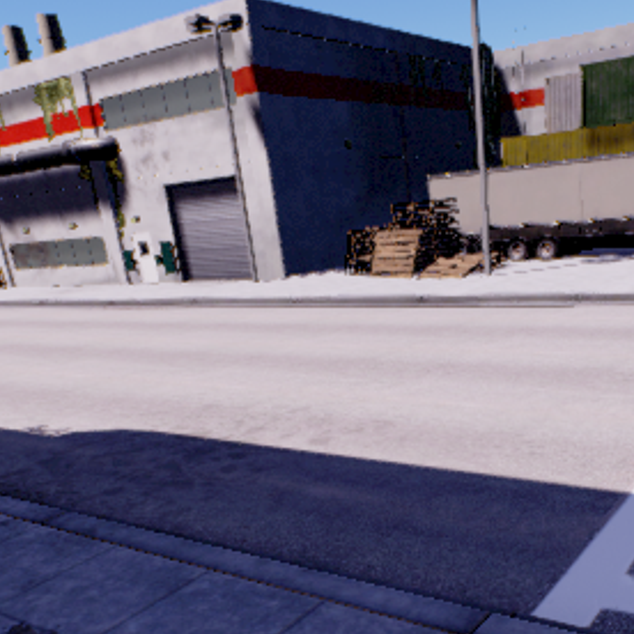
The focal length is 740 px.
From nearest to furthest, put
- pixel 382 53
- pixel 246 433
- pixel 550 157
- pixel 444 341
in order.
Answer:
1. pixel 246 433
2. pixel 444 341
3. pixel 550 157
4. pixel 382 53

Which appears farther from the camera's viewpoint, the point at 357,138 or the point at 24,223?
the point at 24,223

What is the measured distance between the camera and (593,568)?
18.6 feet

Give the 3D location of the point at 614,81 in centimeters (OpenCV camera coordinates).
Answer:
(1365, -1038, 3490)

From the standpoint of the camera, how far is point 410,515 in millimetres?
7290

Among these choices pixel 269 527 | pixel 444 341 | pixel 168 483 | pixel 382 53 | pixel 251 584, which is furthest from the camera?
pixel 382 53

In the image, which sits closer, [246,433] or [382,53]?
[246,433]

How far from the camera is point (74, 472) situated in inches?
405

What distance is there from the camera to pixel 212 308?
2781 centimetres

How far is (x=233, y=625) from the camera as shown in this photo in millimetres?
5139

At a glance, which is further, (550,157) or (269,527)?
(550,157)

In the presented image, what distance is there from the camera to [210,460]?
1003 centimetres

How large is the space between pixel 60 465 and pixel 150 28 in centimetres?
2983

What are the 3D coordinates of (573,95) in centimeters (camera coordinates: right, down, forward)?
(1303, -1078, 3872)

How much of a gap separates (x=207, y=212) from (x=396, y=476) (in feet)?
99.6

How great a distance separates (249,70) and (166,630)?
30.9 m

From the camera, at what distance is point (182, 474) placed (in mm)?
9600

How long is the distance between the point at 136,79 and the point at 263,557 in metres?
34.9

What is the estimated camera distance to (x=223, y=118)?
1391 inches

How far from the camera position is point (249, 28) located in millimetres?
33329

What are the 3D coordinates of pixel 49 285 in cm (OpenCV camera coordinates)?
(-1529, -124, 4656)

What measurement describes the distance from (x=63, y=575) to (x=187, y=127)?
32.3m

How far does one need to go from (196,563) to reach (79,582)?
0.99 m
